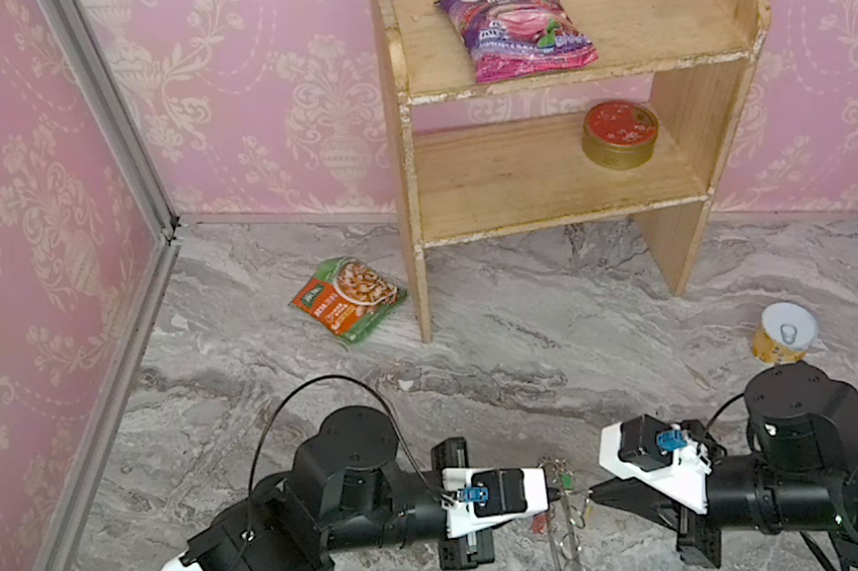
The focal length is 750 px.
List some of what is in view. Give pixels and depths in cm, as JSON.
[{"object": "purple snack bag", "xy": [510, 30], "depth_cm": 77.0}, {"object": "green orange soup packet", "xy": [348, 298], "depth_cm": 110.7}, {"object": "wooden two-tier shelf", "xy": [698, 22], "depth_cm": 83.7}, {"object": "round red-lid tin", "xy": [616, 134], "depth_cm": 98.9}]
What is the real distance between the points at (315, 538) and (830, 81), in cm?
94.5
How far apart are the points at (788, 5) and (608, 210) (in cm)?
36.9
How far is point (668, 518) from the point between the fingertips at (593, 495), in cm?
7.3
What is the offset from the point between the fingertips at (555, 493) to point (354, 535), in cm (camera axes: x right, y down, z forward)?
-15.9, 0.9, -8.3
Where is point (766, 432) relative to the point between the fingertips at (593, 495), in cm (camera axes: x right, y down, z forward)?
9.6, -8.0, -13.7
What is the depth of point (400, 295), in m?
1.121
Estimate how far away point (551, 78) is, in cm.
77.2
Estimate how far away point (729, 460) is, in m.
0.569
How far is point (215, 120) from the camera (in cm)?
112.5
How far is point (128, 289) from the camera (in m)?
1.176
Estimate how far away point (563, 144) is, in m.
1.042
